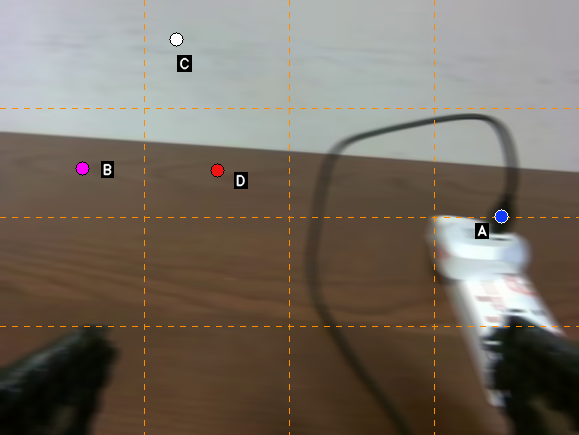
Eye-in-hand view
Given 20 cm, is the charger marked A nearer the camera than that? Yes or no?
no
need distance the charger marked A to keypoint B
~52.6 cm
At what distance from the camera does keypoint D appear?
~55.0 cm
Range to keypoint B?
~55.2 cm
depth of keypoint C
~55.0 cm
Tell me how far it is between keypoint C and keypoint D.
~19.5 cm
